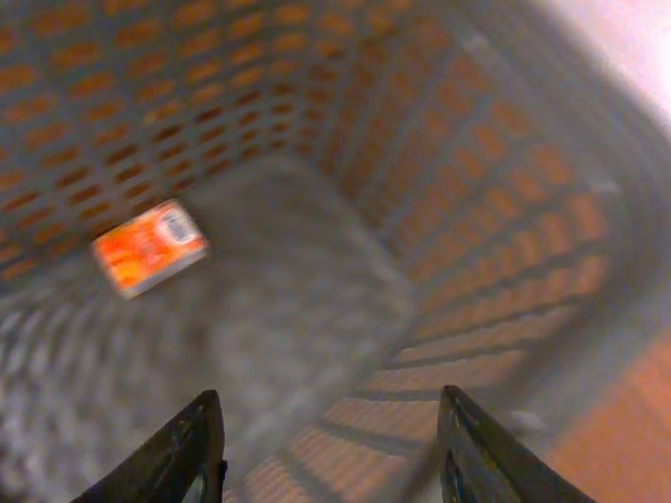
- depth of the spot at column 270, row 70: 35cm
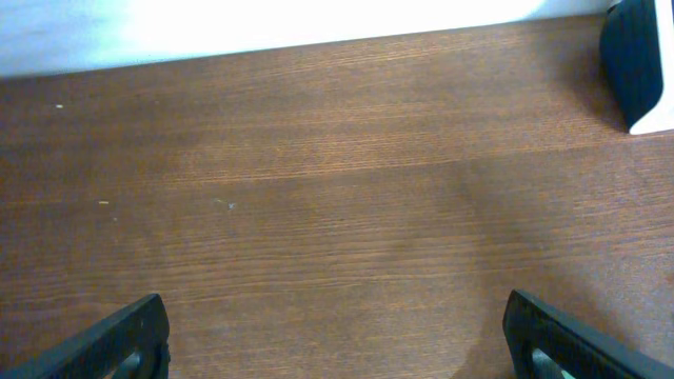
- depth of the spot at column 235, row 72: 36cm
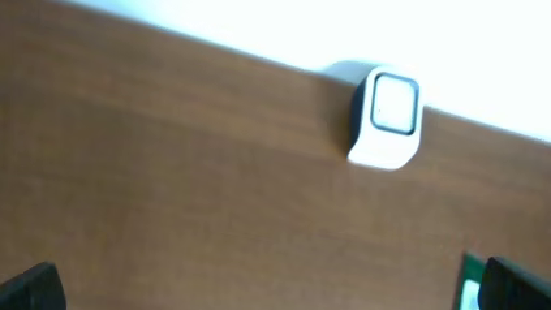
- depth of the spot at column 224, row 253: 52cm
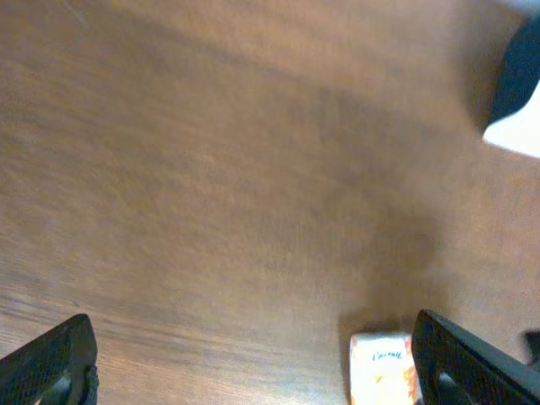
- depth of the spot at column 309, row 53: 33cm
